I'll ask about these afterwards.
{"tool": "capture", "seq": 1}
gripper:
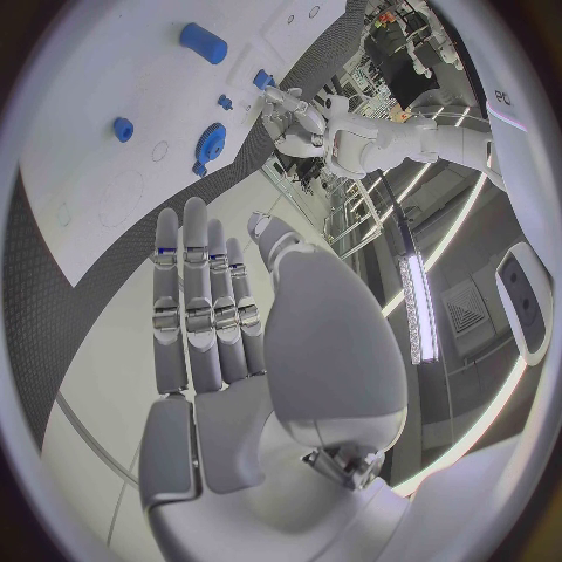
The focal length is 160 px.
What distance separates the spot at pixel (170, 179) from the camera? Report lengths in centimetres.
19.8 cm

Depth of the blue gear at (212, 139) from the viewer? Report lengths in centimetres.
20.2 cm

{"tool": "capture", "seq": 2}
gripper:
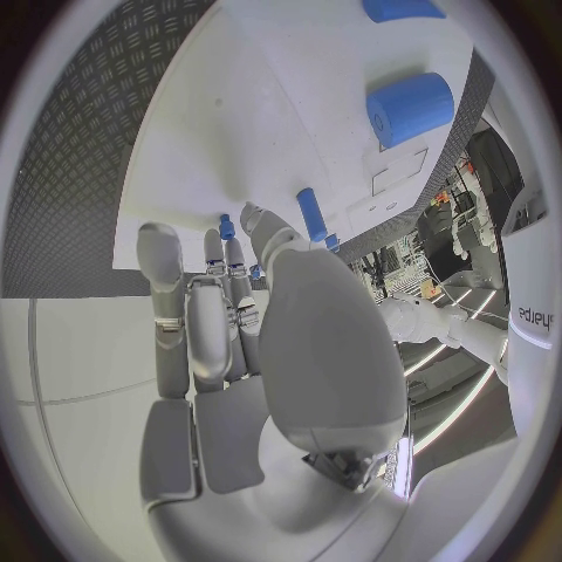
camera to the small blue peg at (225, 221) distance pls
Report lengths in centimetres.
13.3 cm

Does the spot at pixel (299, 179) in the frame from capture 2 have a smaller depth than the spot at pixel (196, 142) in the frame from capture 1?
Yep

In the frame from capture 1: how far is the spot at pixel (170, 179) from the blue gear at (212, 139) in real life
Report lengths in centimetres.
8.4 cm

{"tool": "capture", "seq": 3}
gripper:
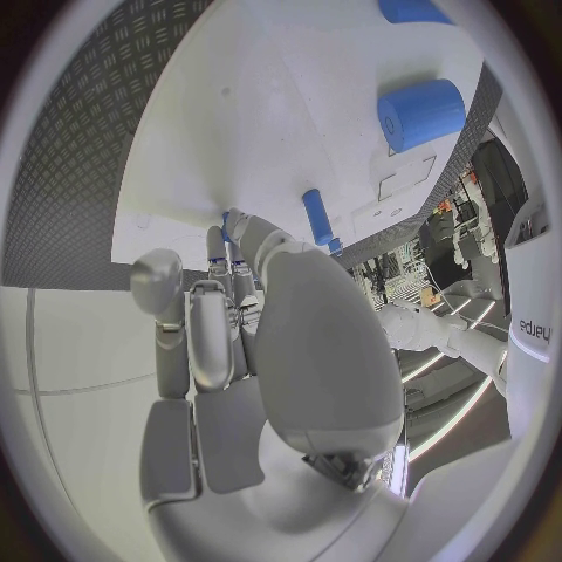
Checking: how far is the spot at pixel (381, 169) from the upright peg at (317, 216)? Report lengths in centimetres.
8.0 cm

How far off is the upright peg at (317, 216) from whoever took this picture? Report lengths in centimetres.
12.9 cm

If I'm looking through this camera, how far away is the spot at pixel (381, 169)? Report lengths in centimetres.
12.0 cm

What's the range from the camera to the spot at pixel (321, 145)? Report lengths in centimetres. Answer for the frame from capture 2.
10.4 cm

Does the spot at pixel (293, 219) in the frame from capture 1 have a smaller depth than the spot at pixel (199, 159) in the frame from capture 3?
Nope

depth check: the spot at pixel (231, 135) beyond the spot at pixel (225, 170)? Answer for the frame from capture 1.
Nope

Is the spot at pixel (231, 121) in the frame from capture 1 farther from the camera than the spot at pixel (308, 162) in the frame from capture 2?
Yep

